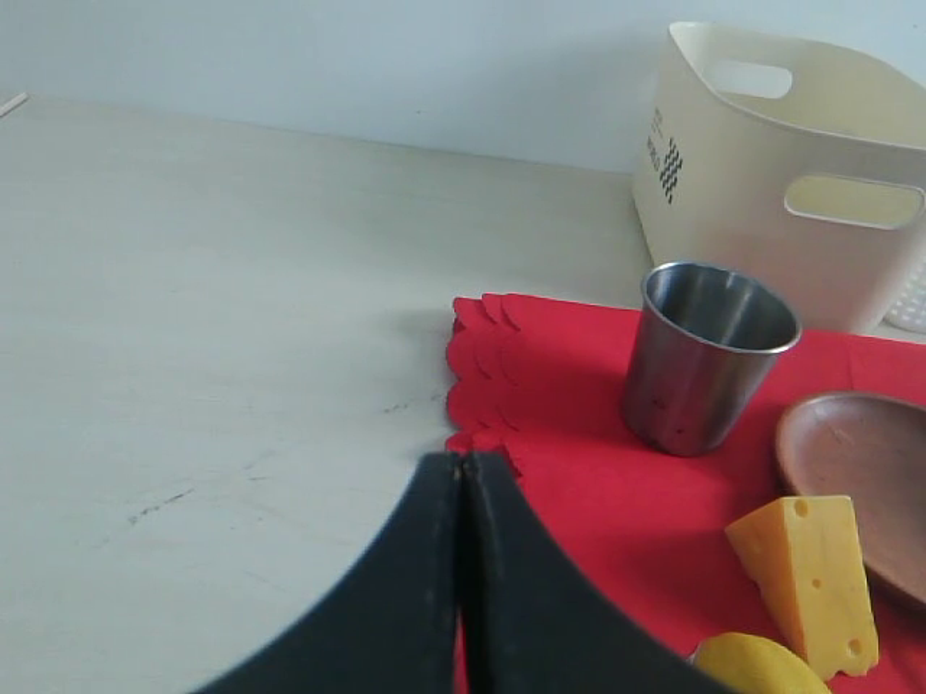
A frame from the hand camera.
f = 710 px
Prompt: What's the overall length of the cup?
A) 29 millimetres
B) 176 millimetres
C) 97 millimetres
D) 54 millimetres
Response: C)

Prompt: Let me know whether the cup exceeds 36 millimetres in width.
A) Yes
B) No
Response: A)

